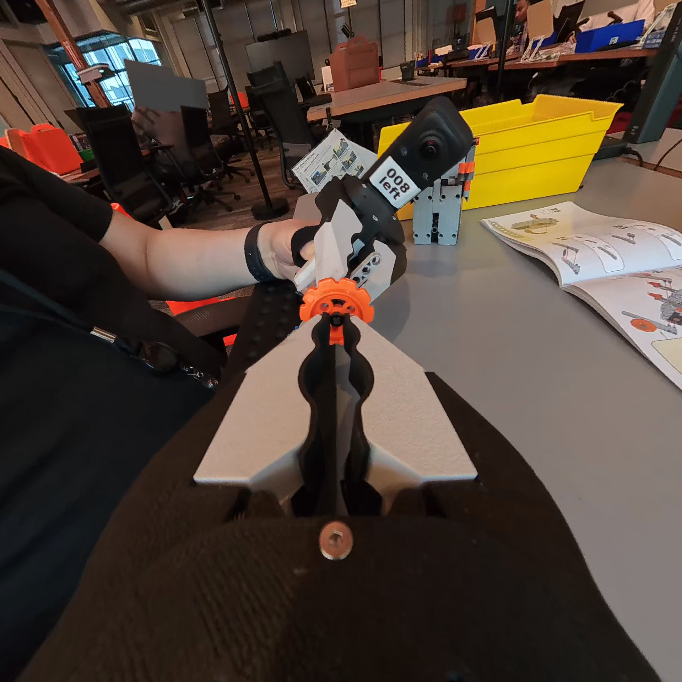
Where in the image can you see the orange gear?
(335, 303)

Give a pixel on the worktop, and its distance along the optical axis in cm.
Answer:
(517, 369), 22.1 cm

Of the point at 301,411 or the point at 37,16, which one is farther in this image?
the point at 37,16

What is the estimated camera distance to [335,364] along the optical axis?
25.5 cm

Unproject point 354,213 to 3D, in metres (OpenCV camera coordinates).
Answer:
(0.010, -0.098, 0.220)

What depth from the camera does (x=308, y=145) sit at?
5.862ft

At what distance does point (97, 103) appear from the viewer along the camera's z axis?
4687 millimetres

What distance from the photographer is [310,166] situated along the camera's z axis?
1.42m

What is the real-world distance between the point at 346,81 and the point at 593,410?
2885 millimetres

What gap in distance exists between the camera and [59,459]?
0.556 feet

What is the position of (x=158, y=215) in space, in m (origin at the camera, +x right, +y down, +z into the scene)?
(-1.390, -0.956, 2.185)

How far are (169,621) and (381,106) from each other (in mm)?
1793

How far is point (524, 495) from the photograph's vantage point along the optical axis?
0.199ft

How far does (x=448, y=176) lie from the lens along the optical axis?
329mm

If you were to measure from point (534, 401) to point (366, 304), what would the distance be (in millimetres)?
143

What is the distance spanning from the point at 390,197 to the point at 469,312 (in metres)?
0.13

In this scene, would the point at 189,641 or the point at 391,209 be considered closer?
the point at 189,641

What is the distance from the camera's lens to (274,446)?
71 millimetres

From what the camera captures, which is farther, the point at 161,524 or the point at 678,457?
the point at 678,457
